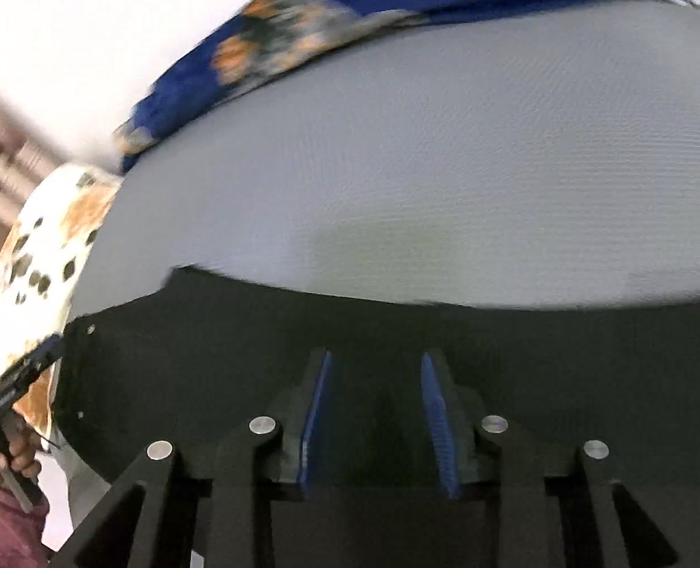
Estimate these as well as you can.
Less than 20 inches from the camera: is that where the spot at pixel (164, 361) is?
Yes.

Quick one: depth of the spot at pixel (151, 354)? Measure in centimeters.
29.6 centimeters.

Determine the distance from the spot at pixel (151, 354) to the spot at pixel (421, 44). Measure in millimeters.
420 millimeters.

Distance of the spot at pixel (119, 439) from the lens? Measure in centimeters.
28.2 centimeters.

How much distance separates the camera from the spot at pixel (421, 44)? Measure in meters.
0.302 meters.

